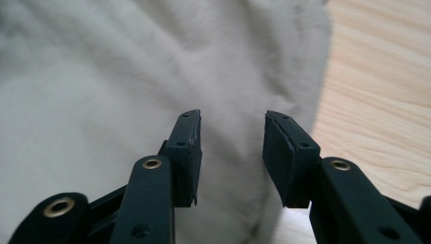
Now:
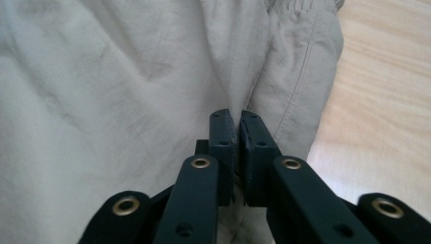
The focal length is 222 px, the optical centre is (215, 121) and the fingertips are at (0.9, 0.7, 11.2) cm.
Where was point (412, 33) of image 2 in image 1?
[373, 69]
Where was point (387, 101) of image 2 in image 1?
[351, 134]
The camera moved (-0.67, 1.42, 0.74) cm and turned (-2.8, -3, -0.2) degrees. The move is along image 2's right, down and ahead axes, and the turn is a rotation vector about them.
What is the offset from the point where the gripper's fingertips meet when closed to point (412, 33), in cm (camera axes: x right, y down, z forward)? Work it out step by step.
Match in image 1: (373, 69)
Lens distortion: small
Without the rotation = (373, 69) rotated by (2.8, 3, 0.2) degrees = (394, 56)
Shift in y = 56 − 33 = 23 px
Pixels from centre = 56 − 121 = -65 px
Depth = (focal length × move down − pixels from centre × move ahead) / shift = (222 × 1.42 − (-65) × 0.74) / 23 = (315.24 − (-48.1)) / 23 = 363.34 / 23 = 15.8 cm
Right of the camera ≈ 14.2 cm
Down from the camera ≈ -6.4 cm
Offset = (right, down, depth) − fingertips = (14.2, -6.4, 15.8) − (0.9, 0.7, 11.2) = (13.3, -7.1, 4.6) cm
Would the fingertips close on that exact spot? no
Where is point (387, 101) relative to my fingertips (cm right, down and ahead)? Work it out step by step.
Match in image 1: (351, 134)
Lens distortion: small
Without the rotation = (351, 134) rotated by (2.8, 3, 0.2) degrees = (367, 124)
Shift in y = 124 − 101 = 23 px
Pixels from centre = 124 − 121 = 3 px
Depth = (focal length × move down − pixels from centre × move ahead) / shift = (222 × 1.42 − 3 × 0.74) / 23 = (315.24 − 2.22) / 23 = 313.02 / 23 = 13.6 cm
Right of the camera ≈ 10.7 cm
Down from the camera ≈ -1.3 cm
Offset = (right, down, depth) − fingertips = (10.7, -1.3, 13.6) − (0.9, 0.7, 11.2) = (9.8, -2.0, 2.4) cm
Would the fingertips close on that exact spot? no
